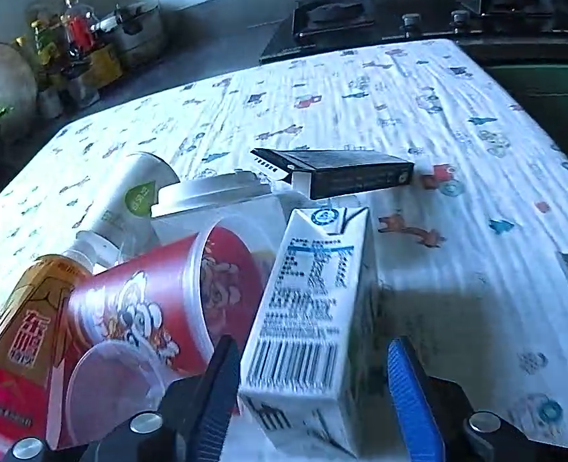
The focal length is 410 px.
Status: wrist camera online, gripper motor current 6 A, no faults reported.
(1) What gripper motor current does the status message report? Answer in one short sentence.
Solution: The gripper motor current is 6 A.
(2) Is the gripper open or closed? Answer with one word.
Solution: Open
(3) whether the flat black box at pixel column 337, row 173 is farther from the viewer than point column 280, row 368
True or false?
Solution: True
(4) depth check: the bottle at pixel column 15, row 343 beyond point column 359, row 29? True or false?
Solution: False
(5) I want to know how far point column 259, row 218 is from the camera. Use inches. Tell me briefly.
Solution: Approximately 11.2 inches.
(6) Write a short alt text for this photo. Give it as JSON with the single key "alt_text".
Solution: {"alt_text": "A gripper reaching around a drink carton on a patterned tablecloth, beside a red cup, cans and a flat black box"}
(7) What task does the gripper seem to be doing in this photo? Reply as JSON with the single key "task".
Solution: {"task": "picking up or placing a carton on a table"}
